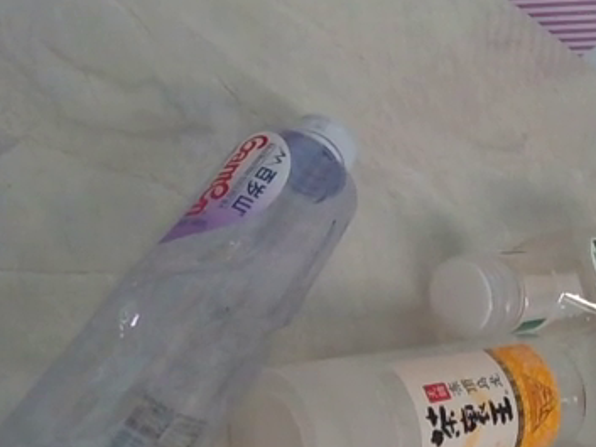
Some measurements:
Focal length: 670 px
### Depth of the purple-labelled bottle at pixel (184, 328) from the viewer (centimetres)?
21.5 cm

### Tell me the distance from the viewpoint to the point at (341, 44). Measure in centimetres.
36.8 cm

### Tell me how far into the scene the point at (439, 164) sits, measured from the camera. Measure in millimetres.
376 mm

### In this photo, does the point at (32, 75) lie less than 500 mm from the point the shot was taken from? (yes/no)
yes

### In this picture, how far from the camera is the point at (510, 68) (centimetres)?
45.9 cm

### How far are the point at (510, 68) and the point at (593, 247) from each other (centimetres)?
17.7 cm

